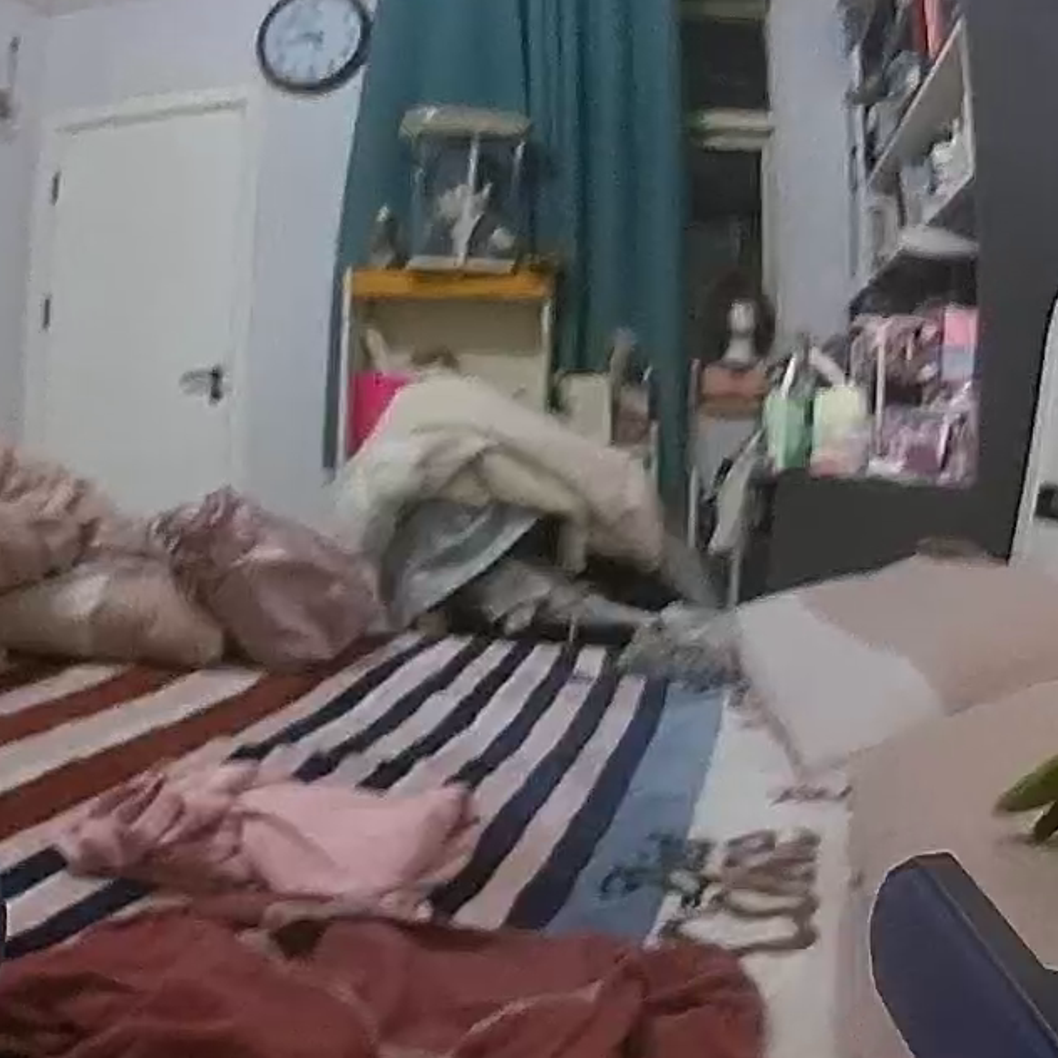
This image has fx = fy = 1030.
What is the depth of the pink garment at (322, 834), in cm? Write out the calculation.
Actual span: about 28.1 cm
Edges: (82, 810), (467, 850)
Span in the image = sqrt((467 - 82)^2 + (850 - 810)^2) = 387 px
Depth = focal length * actual span / span in the image = 1030 * 28.1 / 387 = 74.8 cm
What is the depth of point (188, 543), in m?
1.290
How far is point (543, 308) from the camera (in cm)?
304.0
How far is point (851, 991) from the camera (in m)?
0.506
